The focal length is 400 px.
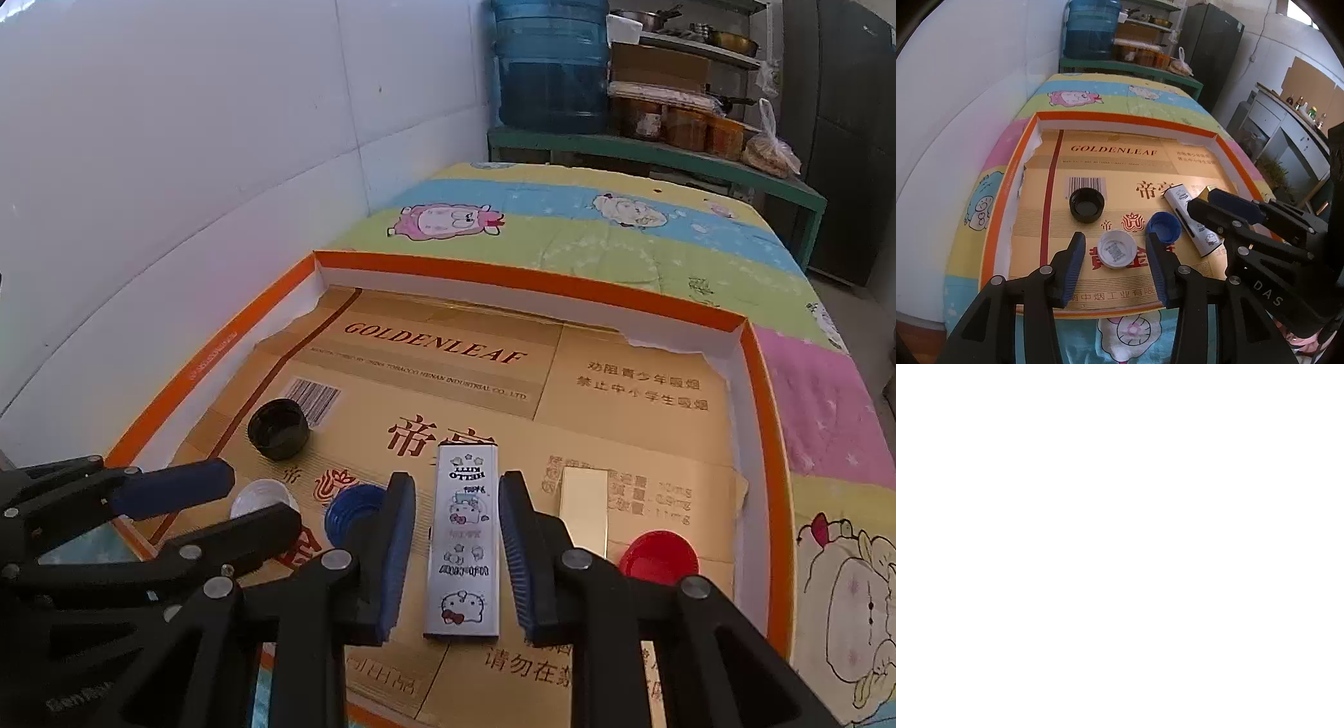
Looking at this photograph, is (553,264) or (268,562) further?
(553,264)

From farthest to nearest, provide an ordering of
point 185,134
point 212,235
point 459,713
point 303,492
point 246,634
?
point 212,235, point 185,134, point 303,492, point 459,713, point 246,634

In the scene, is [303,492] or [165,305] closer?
[303,492]

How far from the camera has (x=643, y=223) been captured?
1.203 feet

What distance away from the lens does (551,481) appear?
0.15 m

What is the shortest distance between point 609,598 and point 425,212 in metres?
0.41

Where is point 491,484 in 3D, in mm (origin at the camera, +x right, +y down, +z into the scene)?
(16, 46, 146)

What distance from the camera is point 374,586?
0.238ft

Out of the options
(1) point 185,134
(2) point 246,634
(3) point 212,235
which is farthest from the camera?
(3) point 212,235

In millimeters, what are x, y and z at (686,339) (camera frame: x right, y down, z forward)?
(140, -15, 204)

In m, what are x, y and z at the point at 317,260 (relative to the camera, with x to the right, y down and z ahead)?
(-0.100, -0.079, 0.284)

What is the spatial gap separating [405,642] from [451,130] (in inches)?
28.54

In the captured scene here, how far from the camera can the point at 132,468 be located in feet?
0.41

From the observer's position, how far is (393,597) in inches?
3.00

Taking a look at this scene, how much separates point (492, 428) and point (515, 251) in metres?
0.19

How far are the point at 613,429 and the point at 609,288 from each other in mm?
87

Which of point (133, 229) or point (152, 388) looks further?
point (152, 388)

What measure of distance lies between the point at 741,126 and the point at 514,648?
1.04 m

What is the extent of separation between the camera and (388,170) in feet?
1.55

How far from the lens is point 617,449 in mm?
164

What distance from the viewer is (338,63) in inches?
12.95

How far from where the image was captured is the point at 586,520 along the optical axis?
12.5 centimetres

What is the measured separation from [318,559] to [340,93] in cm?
44.7
